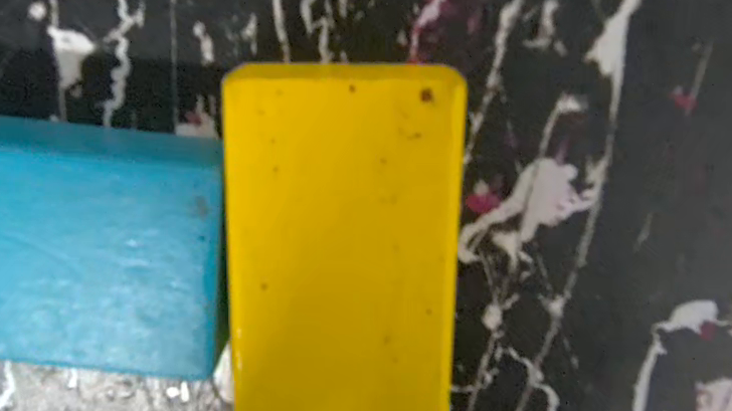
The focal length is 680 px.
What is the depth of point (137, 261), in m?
0.088
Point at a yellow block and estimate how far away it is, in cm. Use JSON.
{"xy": [341, 137], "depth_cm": 8.1}
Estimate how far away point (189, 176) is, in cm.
8.5
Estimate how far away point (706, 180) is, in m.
0.098
